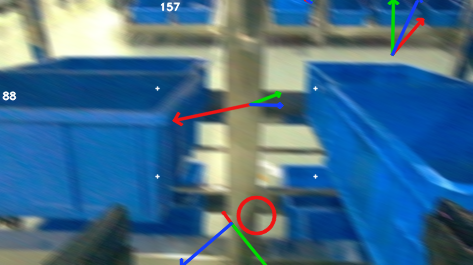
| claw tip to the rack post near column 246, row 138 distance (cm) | 28 |
